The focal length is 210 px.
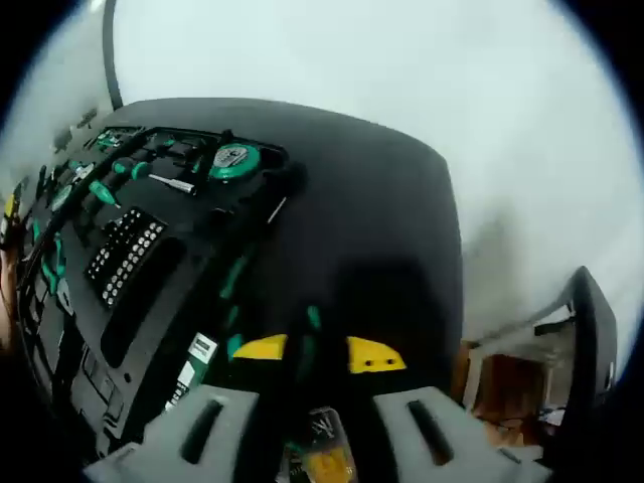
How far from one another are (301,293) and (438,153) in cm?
35.1

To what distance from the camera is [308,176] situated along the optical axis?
214mm

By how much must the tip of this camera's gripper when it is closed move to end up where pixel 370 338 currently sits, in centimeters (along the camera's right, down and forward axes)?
(2.3, 1.0, 0.2)

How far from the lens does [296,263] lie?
154mm

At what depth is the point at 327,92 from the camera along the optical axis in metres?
0.34

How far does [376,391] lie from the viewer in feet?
0.20

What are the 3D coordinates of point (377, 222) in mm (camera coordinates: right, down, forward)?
(54, -17, 193)

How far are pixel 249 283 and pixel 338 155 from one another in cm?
19.0

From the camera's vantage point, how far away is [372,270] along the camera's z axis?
6.37 inches

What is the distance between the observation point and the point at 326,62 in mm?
289

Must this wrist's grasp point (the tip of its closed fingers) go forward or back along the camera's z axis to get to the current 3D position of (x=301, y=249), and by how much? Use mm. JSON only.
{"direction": "forward", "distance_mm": 35}

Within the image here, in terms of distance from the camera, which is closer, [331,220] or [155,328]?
[155,328]

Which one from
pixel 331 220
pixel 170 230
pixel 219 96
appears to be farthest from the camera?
pixel 219 96

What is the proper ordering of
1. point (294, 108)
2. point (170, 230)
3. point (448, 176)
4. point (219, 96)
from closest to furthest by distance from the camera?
point (170, 230) → point (448, 176) → point (294, 108) → point (219, 96)

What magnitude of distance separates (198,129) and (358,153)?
245 mm

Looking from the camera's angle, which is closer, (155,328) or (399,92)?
(155,328)

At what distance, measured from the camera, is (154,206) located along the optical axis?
143 mm

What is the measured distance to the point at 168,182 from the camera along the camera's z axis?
161 mm

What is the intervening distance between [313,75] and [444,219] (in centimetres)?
34.7

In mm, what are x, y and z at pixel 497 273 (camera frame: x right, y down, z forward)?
(536, 96, 471)

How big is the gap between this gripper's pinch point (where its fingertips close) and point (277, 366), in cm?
5.7

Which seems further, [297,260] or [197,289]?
[297,260]

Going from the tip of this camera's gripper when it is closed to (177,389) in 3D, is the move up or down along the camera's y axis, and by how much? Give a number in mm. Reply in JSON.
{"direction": "down", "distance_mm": 38}

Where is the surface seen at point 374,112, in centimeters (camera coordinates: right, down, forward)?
(10.3, -24.3, 33.8)

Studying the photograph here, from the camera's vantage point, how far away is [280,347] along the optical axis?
0.09 metres

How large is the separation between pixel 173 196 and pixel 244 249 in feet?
0.28

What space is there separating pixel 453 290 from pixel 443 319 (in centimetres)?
3.3
